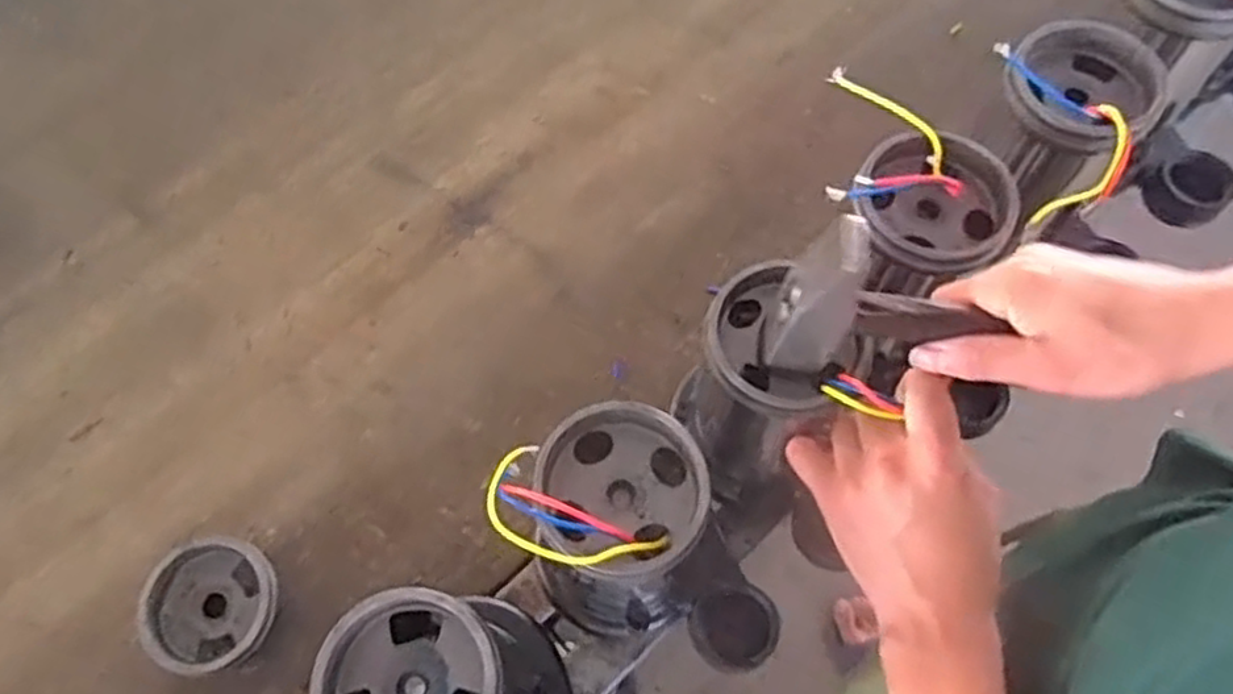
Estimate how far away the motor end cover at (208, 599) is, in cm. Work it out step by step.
Edges: (137, 605), (279, 605)
Actual size ≈ 9.9 cm
Apparent size = 279 - 137 = 142 px
Focal length ≈ 860 px
Depth = focal length * actual size / apparent size = 860 * 9.9 / 142 = 60.0 cm
